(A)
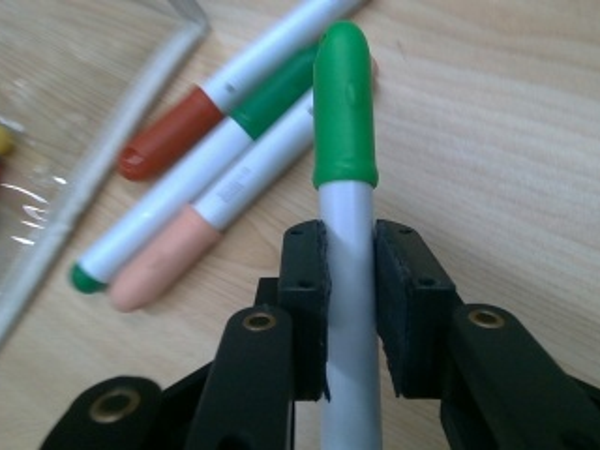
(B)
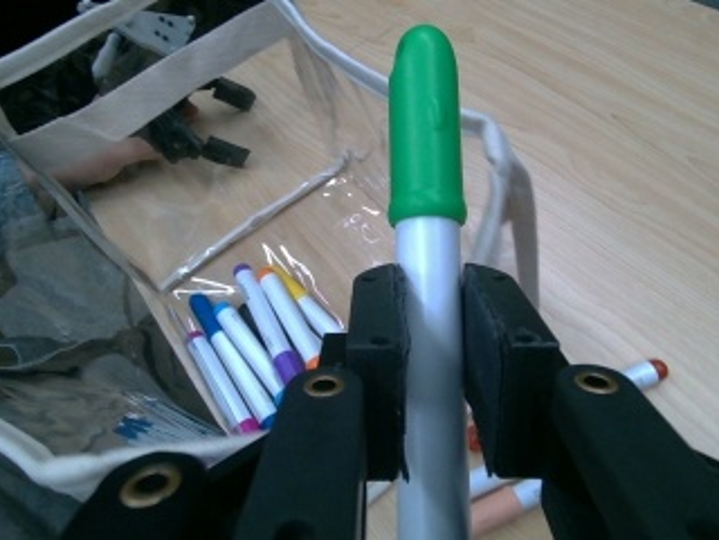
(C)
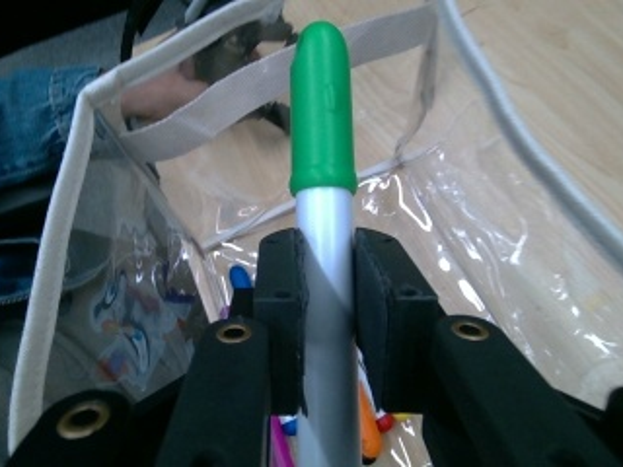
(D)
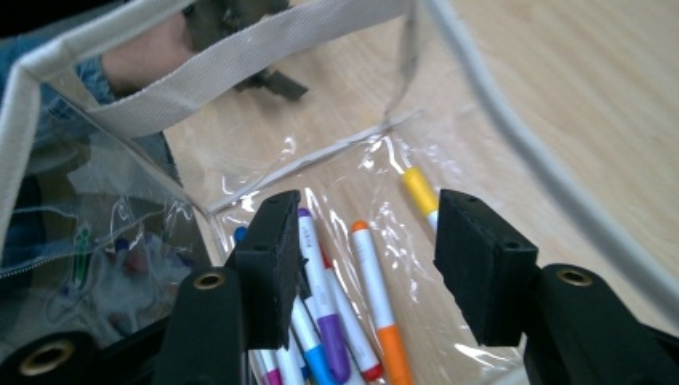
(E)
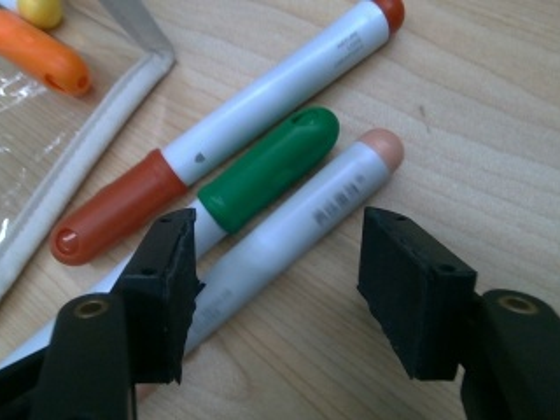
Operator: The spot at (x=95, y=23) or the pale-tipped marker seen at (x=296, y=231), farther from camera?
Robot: spot at (x=95, y=23)
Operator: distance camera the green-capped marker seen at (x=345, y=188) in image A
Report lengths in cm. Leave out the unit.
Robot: 10.0
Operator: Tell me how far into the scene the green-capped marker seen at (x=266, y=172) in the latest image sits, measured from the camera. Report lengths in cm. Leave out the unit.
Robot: 11.2
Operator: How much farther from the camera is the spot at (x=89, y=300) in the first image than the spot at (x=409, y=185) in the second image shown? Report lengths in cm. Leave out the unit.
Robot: 5.1
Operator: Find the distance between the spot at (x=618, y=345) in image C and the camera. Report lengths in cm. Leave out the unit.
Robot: 30.8
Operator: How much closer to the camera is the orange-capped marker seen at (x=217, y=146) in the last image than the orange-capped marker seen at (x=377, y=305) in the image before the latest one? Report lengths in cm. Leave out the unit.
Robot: 15.9
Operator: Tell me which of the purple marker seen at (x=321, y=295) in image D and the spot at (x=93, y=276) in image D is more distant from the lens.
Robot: spot at (x=93, y=276) in image D
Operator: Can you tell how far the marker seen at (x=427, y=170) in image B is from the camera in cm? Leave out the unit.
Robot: 11.5
